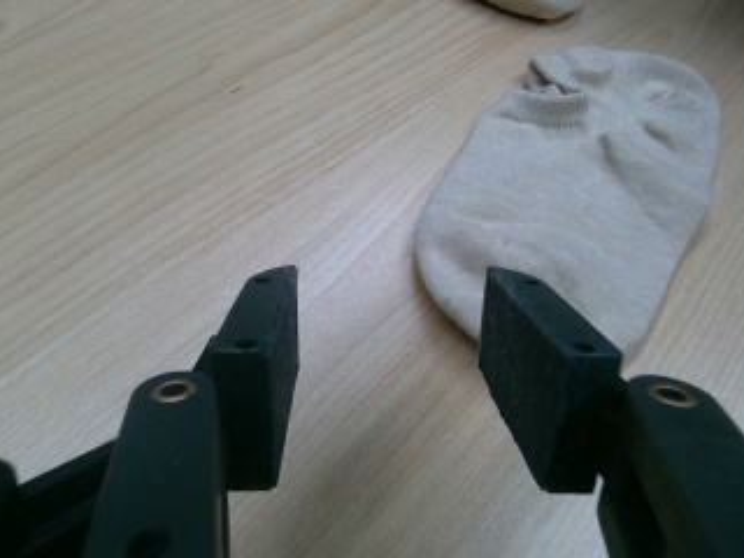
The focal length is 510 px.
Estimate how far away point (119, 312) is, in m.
0.154
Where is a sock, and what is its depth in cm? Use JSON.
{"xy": [568, 201], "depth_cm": 18.2}
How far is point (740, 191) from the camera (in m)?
0.195
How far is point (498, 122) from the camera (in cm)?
20.4
